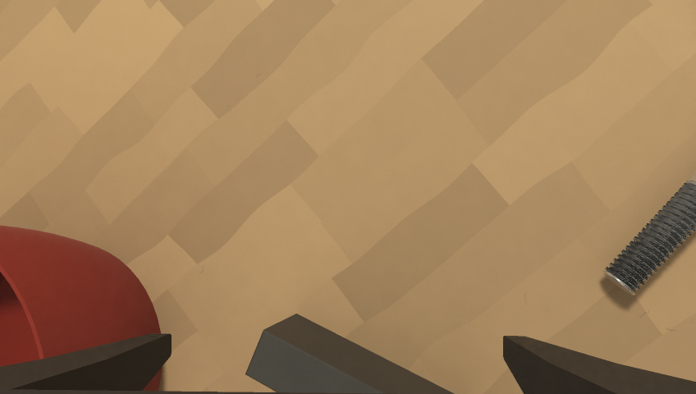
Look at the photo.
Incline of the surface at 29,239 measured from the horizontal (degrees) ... 85
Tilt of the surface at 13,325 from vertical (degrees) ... 90
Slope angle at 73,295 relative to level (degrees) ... 87
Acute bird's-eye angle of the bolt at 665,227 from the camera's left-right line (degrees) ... 49
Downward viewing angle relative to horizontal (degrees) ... 75
